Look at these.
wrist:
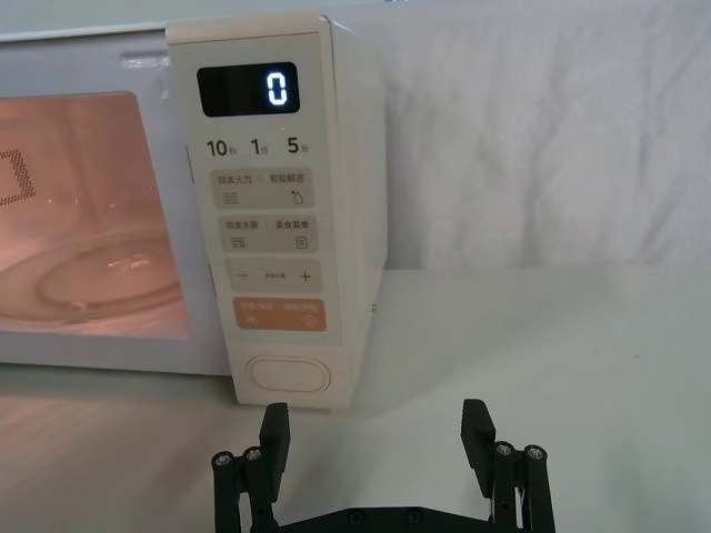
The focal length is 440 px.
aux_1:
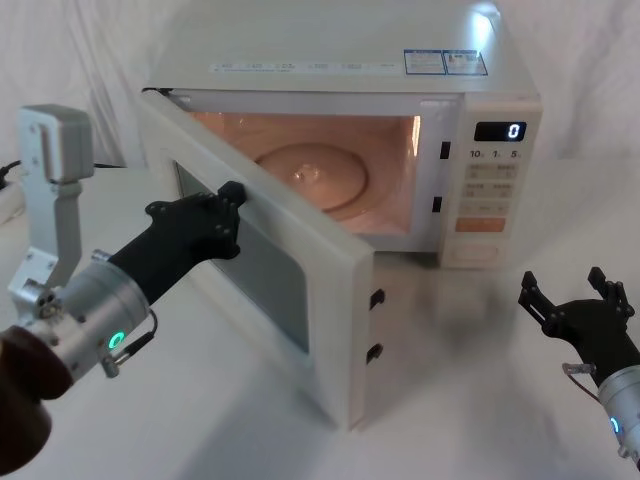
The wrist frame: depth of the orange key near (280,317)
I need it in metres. 0.270 metres
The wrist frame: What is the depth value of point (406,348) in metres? 0.380 metres
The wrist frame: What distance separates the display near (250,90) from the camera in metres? 0.218 metres
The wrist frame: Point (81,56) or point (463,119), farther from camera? point (463,119)
